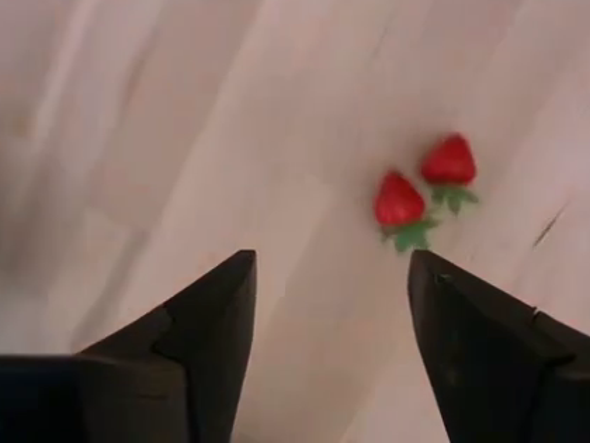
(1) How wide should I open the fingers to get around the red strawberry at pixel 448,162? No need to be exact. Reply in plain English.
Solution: Measured across, the red strawberry at pixel 448,162 comes to 29 mm.
